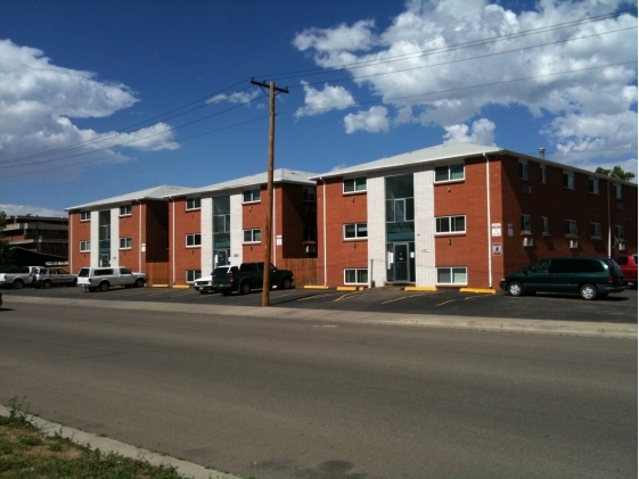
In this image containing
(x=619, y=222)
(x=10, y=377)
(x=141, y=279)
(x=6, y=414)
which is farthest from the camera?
(x=141, y=279)

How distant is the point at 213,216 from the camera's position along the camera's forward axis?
45393 millimetres

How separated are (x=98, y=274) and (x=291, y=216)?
1555 centimetres

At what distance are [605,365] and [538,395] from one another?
3.07m

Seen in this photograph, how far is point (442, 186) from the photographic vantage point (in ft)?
105

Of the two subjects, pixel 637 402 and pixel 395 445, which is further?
pixel 637 402

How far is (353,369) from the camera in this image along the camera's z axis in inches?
435

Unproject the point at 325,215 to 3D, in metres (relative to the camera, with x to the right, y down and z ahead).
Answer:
(0.33, -1.37, 37.22)

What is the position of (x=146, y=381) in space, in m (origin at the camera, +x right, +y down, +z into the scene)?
(-2.73, 2.24, 10.25)

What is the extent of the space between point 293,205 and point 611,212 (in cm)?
1941

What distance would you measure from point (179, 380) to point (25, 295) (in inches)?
1479

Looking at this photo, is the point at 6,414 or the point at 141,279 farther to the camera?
the point at 141,279

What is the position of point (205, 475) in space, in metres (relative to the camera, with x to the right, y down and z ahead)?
(-0.99, 2.05, 5.67)

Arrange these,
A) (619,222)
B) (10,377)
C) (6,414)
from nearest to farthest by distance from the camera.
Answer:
(6,414)
(10,377)
(619,222)

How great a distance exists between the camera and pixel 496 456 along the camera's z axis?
614cm

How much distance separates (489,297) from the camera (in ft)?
85.8

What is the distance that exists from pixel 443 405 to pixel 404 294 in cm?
2182

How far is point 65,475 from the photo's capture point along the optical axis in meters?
5.43

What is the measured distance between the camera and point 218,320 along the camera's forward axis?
73.5ft

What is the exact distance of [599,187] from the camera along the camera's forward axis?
127 feet

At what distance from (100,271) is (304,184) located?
54.3 ft

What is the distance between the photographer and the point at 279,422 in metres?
7.59

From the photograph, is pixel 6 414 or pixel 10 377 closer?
pixel 6 414
